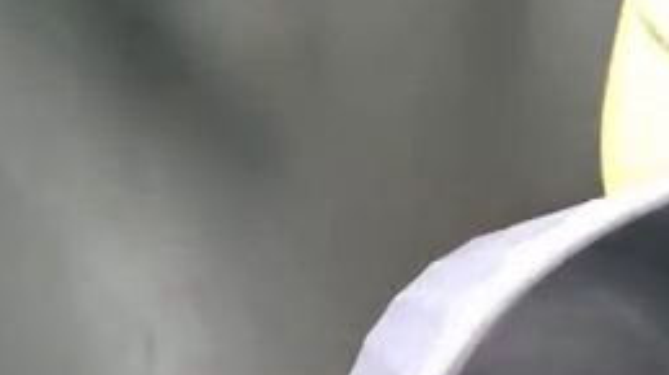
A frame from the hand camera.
pixel (x=569, y=21) range from camera:
0.39 meters
depth to pixel (x=543, y=316):
0.14 meters
depth at pixel (x=634, y=42):
0.23 meters
camera-to-pixel (x=140, y=218) distance:
0.33 meters
pixel (x=411, y=197) distance to camera:
0.33 meters
depth at pixel (x=411, y=112):
0.36 meters
